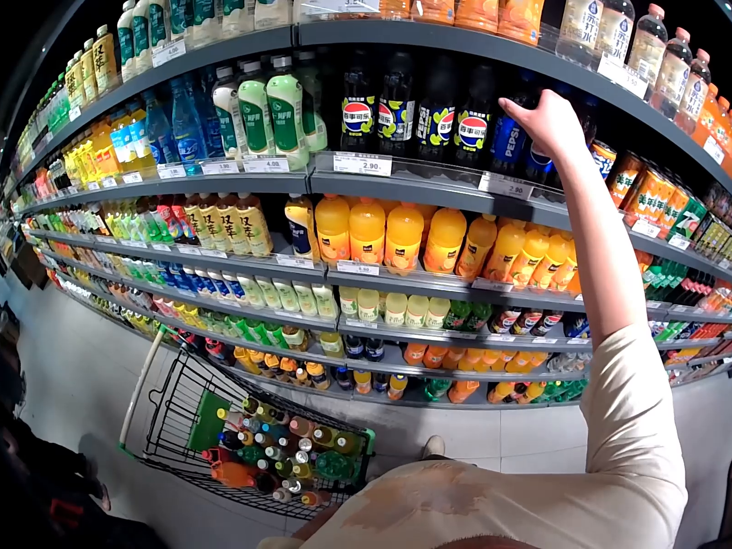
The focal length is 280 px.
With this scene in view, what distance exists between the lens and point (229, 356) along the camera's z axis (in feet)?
4.742

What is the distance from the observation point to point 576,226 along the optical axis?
0.288 meters

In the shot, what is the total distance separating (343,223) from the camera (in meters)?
0.622

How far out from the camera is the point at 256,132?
0.449m

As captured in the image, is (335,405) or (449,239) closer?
(449,239)

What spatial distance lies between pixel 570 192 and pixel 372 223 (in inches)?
16.03

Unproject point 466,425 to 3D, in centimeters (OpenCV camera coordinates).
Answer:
(56.8, 89.8, 141.0)

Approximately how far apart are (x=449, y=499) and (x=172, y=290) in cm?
121.9

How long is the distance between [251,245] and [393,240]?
356 millimetres

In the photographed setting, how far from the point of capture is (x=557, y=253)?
546mm

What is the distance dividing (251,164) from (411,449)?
4.871 feet

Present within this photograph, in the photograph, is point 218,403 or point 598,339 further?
point 218,403

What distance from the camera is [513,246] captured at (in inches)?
21.96

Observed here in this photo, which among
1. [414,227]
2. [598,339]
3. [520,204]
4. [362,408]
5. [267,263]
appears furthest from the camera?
[362,408]

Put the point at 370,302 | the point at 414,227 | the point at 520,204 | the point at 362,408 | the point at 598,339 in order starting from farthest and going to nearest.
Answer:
the point at 362,408 → the point at 370,302 → the point at 414,227 → the point at 520,204 → the point at 598,339

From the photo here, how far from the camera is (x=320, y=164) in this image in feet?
1.663

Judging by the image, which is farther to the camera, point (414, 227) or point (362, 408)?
point (362, 408)

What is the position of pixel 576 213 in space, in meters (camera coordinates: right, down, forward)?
(0.264, -0.080, 0.279)

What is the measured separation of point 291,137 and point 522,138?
396 mm

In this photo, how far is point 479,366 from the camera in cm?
106.5

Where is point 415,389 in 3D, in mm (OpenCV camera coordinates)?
(263, 639, 1448)

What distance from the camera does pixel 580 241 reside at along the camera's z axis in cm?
28.6

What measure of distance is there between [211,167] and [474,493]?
0.721 meters
